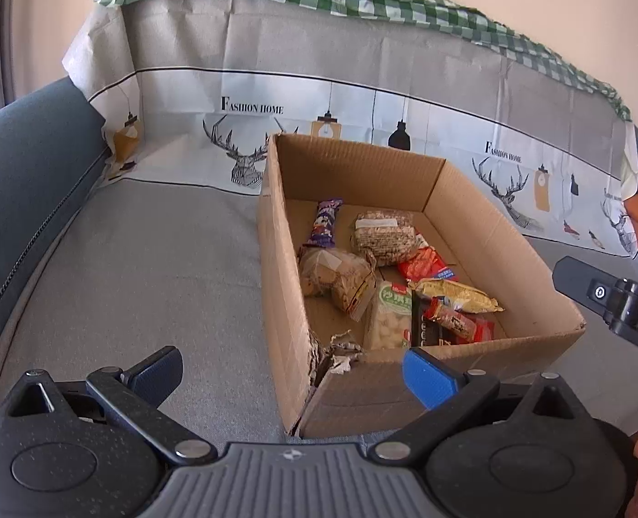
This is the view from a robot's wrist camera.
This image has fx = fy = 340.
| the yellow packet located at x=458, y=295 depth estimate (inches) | 15 |
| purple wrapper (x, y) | x=327, y=223 |
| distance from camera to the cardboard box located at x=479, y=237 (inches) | 17 |
